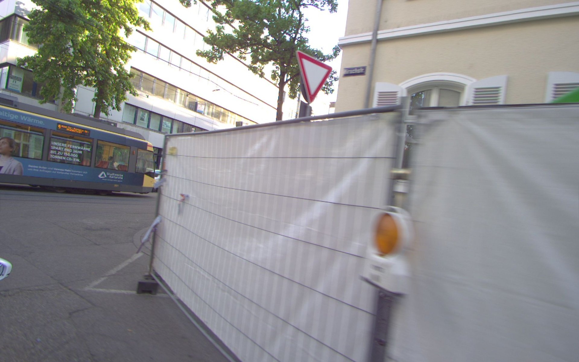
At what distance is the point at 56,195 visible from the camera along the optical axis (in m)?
12.6

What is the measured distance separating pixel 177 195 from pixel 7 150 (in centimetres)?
1188

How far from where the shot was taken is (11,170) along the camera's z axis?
1125 cm

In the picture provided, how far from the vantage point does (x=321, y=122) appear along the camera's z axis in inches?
72.5

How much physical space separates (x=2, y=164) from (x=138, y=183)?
5443 millimetres

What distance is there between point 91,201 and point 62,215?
474 cm

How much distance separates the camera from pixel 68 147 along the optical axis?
41.8 ft

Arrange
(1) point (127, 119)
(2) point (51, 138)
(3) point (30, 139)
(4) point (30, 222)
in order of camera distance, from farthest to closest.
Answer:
(1) point (127, 119) → (3) point (30, 139) → (2) point (51, 138) → (4) point (30, 222)

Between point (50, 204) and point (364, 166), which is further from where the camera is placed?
point (50, 204)

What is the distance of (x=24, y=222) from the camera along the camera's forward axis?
677cm

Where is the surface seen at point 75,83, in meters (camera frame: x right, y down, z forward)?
(-12.58, -5.95, 17.36)

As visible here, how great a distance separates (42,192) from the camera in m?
13.0

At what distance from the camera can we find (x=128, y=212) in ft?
35.6

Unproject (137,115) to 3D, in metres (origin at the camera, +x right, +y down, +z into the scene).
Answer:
(-13.81, -6.33, 26.81)

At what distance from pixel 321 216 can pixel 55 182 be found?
14.6 m

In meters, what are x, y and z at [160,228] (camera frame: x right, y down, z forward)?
(-3.74, 1.09, 8.53)

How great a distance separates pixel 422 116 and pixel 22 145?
15.1 meters

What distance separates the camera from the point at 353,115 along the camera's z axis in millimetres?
1561

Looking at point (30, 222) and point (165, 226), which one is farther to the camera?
point (165, 226)

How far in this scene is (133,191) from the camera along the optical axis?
1546 cm

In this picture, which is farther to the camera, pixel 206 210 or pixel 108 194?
pixel 108 194

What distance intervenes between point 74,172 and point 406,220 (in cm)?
1536

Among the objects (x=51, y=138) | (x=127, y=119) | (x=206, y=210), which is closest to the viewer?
(x=206, y=210)
